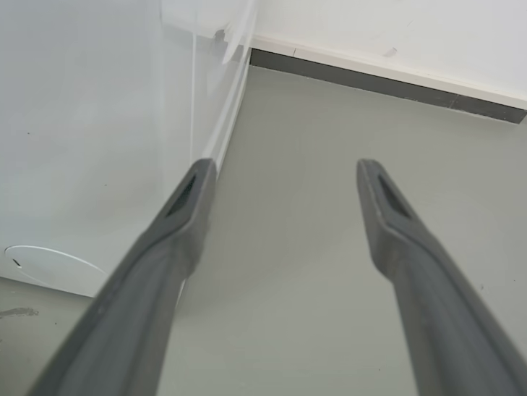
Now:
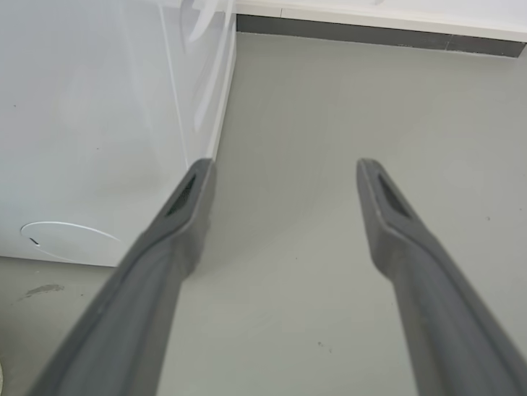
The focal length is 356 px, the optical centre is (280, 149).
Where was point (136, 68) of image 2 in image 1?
[163, 113]
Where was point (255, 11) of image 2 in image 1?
[270, 47]
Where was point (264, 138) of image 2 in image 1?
[265, 176]
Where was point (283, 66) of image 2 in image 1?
[290, 104]
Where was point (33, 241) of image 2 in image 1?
[15, 262]
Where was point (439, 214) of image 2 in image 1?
hidden
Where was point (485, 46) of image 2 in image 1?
[489, 109]
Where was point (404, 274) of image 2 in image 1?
on the gripper
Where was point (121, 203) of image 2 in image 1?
[118, 238]
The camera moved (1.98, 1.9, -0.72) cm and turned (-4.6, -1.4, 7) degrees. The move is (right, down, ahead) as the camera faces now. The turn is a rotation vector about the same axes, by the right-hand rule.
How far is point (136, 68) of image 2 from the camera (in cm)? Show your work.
In image 1: (163, 113)
Lens distortion: small
Corrected for the turn = (163, 113) rotated by (4.6, 1.4, -7) degrees = (166, 98)
Parallax in x = 166 - 136 = 30 px
Pixels from centre = 166 - 280 = -114 px
Depth = (focal length · move right - pixels from centre · move ahead) / parallax = (356 · 1.98 - (-114) · (-0.72)) / 30 = (704.88 - 82.08) / 30 = 622.8 / 30 = 20.8 cm
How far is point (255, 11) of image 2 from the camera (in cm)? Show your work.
In image 1: (270, 47)
Lens distortion: small
Corrected for the turn = (270, 47) rotated by (4.6, 1.4, -7) degrees = (264, 17)
Parallax in x = 264 - 255 = 9 px, too small to triangulate
Depth by eye ≈ 81.8 cm
